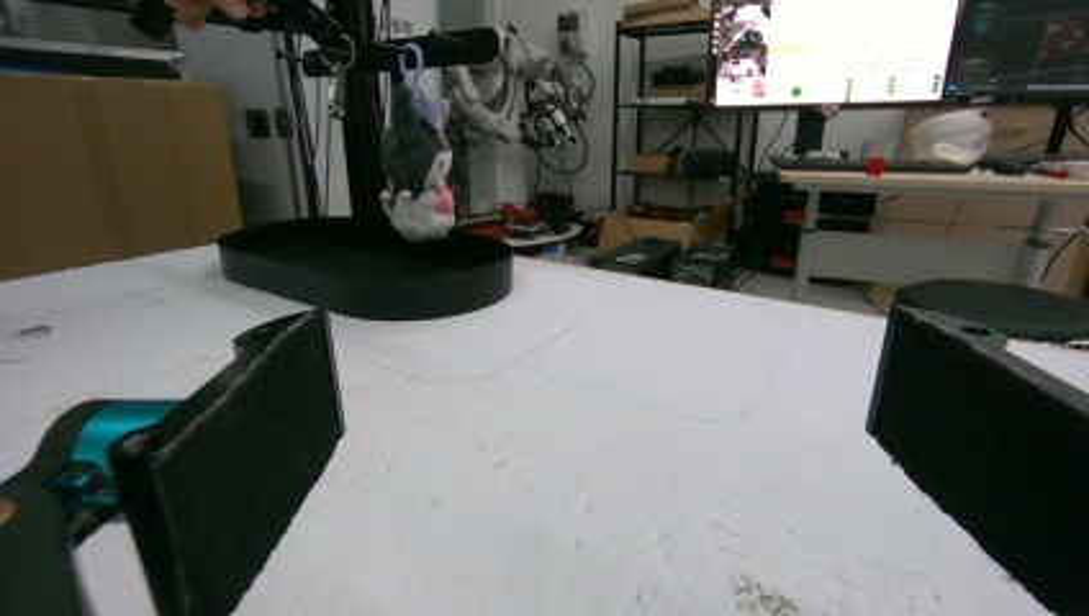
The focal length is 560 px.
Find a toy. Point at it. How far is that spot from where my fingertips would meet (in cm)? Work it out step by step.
Where the fingertips would meet: pixel (588, 339), depth ≈ 11.2 cm
Toy: pixel (417, 155), depth ≈ 45.7 cm
Ahead = object depth - fingertip depth = 45.7 - 11.2 = 34.5 cm
Right of the fingertips ≈ -11.3 cm
Down from the fingertips ≈ -13.1 cm
Distance = sqrt(ahead^2 + right^2 + down^2) = sqrt(34.5^2 + (-11.3)^2 + (-13.1)^2) = 38.6 cm
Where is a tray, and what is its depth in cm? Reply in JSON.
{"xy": [353, 283], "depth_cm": 38.2}
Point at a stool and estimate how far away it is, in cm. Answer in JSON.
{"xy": [1026, 314], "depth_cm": 92.6}
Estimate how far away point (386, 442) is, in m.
0.24
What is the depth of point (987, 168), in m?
1.37
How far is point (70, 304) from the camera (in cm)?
42.5
